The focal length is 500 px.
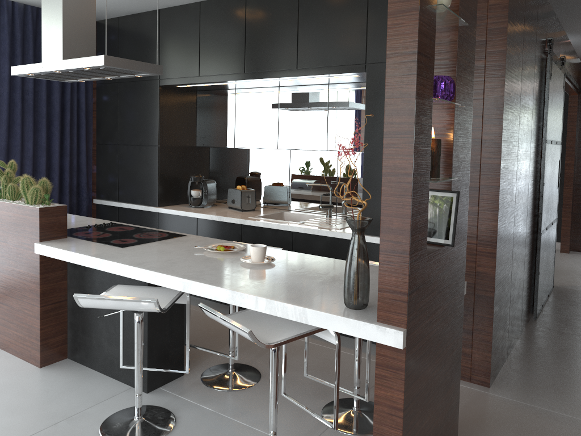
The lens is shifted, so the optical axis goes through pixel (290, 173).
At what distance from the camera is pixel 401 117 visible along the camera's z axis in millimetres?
1671

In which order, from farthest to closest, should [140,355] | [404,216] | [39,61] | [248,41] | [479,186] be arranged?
[39,61], [248,41], [479,186], [140,355], [404,216]

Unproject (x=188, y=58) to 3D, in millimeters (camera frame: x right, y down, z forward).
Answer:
(-877, -991, 4318)

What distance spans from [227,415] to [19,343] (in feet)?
4.91

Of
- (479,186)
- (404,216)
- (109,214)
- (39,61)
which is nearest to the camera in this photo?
(404,216)

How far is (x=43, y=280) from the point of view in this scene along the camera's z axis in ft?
9.77

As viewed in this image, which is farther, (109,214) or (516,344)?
(109,214)

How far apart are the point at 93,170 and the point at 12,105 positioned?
1.00 m

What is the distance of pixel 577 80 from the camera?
21.0 ft

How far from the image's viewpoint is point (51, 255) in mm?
2823

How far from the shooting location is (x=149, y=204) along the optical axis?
15.3ft

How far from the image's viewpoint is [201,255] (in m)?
2.69

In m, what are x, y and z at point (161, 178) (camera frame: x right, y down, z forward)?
(-1.18, 0.05, 4.62)

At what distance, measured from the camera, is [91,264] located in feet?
8.59

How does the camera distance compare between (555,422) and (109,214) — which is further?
(109,214)

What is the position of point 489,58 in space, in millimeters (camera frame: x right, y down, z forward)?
(1118, -646, 2816)

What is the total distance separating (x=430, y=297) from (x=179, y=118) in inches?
135

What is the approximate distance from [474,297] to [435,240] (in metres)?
1.09

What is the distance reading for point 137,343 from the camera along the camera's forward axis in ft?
7.80

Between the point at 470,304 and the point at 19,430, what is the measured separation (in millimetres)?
2432

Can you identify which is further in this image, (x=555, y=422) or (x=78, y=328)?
(x=78, y=328)

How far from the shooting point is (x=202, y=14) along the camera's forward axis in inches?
166

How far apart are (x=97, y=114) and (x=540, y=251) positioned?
4.26 metres
